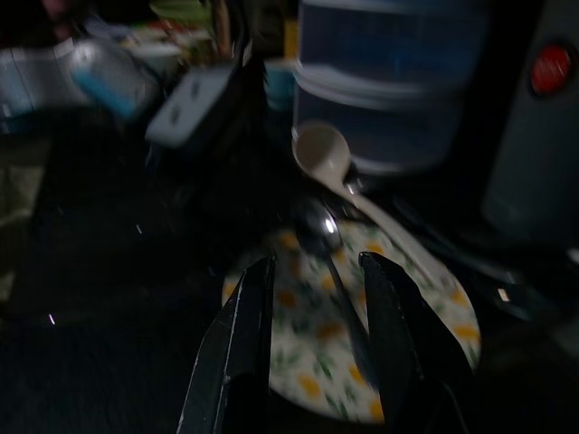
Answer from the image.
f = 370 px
> Determine whether the metal spoon located at <318, 231> is positioned at a distance of less than 20 centimetres from the camera.
No
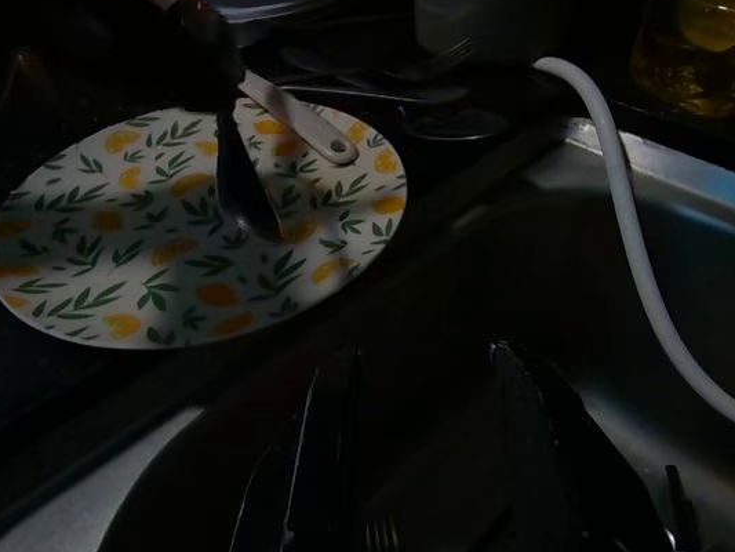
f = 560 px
> Determine whether the surface at <612, 391> is positioned at a distance of less than 20 centimetres from the camera.
No
